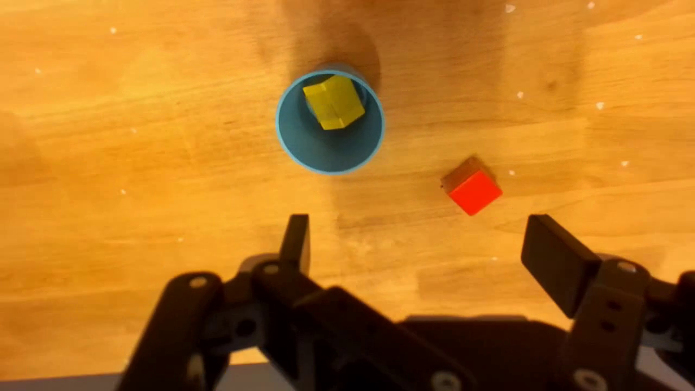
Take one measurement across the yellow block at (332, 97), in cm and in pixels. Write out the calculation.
Real size: about 3.9 cm
Edge pixels: (325, 80), (345, 127)
Size in the image = sqrt((345 - 325)^2 + (127 - 80)^2) = 51 px
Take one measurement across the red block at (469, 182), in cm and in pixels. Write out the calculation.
Real size: about 4.6 cm
Edge pixels: (456, 166), (487, 205)
Size in the image = sqrt((487 - 456)^2 + (205 - 166)^2) = 50 px
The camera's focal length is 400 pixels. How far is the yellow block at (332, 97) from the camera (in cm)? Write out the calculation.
Depth = focal length * real size / size in the image = 400 * 3.9 / 51 = 30.6 cm
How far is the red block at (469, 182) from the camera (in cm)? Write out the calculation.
Depth = focal length * real size / size in the image = 400 * 4.6 / 50 = 36.8 cm
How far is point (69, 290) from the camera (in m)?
0.488
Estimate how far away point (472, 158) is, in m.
0.376
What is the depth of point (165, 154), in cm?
39.7
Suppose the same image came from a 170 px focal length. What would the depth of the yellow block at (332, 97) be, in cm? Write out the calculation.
Depth = focal length * real size / size in the image = 170 * 3.9 / 51 = 13.0 cm
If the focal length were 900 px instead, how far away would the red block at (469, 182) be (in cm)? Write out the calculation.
Depth = focal length * real size / size in the image = 900 * 4.6 / 50 = 82.8 cm
